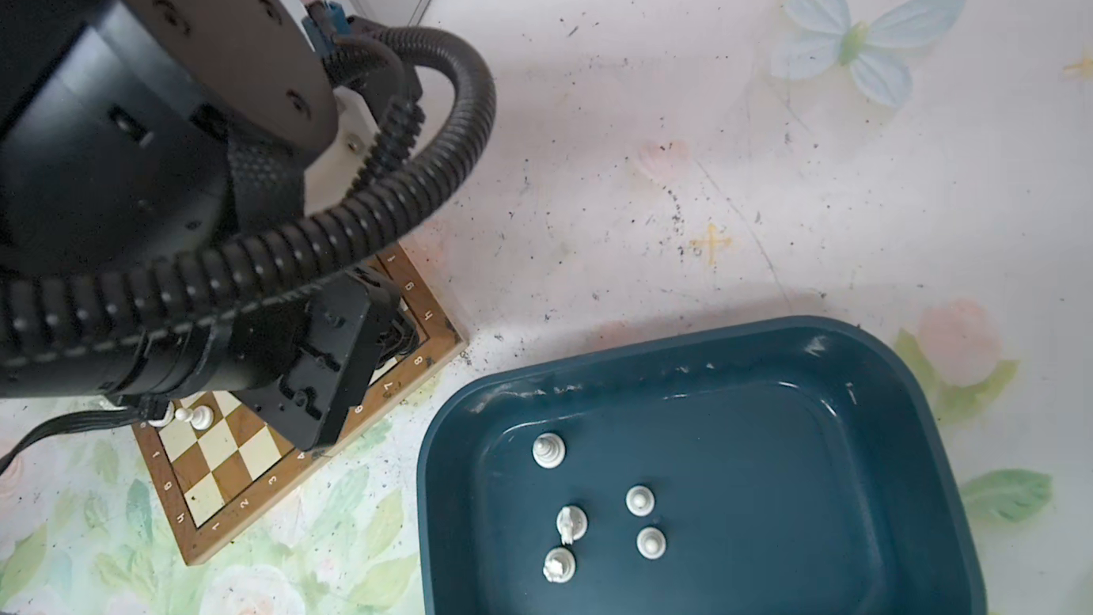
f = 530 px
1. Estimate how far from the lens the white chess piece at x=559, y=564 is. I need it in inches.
12 inches
